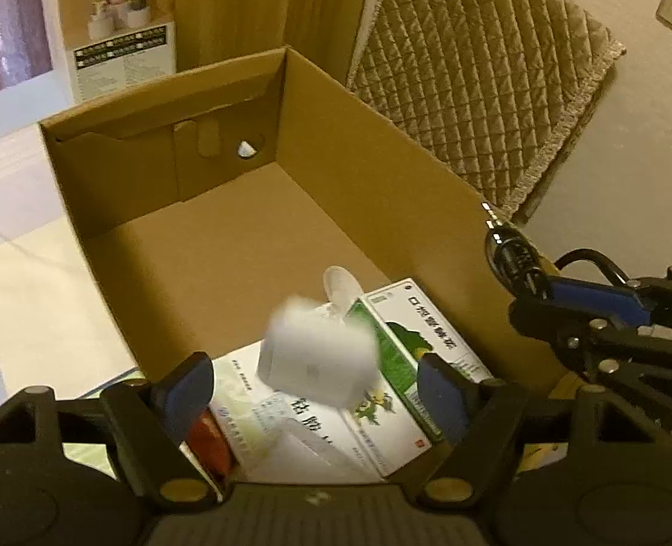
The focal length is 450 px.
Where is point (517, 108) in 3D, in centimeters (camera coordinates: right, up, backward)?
(28.0, 24.9, -62.0)

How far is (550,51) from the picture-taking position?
541 mm

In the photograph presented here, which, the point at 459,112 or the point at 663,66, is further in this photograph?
the point at 459,112

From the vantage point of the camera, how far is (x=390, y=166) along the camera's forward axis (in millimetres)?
320

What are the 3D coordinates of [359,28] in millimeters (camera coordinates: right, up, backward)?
(54, 520, -862)

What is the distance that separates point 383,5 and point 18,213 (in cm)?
67.8

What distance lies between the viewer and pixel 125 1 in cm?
36.8

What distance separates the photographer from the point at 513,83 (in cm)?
60.9

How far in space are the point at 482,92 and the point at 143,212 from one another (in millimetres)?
549

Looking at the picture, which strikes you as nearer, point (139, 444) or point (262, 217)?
point (139, 444)

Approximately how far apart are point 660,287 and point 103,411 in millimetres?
203

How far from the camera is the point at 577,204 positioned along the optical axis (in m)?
0.700

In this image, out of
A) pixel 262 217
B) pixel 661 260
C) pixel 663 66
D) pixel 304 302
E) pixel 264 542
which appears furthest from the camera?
pixel 661 260

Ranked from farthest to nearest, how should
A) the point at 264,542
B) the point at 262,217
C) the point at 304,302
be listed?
the point at 262,217 > the point at 304,302 > the point at 264,542

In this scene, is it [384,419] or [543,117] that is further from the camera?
[543,117]

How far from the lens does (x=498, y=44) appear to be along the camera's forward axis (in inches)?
23.59

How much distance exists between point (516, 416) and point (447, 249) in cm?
23.5

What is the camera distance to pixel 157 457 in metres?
0.069

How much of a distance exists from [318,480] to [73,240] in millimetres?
286

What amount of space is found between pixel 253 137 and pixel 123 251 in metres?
0.158

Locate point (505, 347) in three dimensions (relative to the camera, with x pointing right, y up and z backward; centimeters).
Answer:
(12.1, -5.4, -30.4)

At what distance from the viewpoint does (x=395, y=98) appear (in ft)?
2.588

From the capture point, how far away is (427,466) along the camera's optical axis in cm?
27.4
